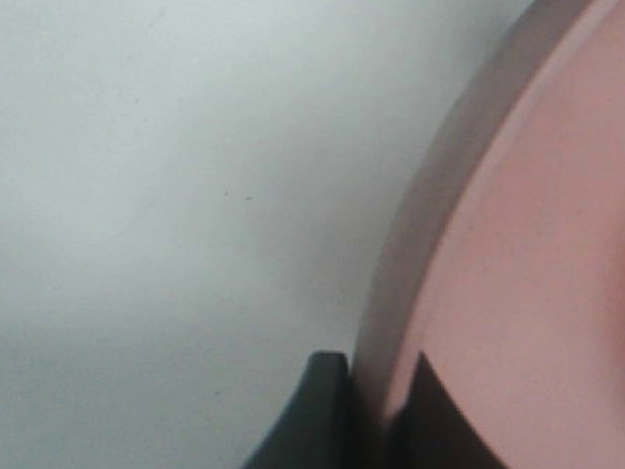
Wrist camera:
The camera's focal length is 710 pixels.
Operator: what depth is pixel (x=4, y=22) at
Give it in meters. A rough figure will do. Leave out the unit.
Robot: 0.17
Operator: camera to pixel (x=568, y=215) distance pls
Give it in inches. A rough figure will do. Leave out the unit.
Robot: 5
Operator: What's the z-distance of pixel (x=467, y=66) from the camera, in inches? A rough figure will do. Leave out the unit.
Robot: 9
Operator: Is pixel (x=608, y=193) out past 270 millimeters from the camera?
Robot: No.
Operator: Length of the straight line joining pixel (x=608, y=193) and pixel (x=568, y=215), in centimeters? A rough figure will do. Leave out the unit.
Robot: 1
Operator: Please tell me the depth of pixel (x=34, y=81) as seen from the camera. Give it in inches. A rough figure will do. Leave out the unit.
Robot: 7
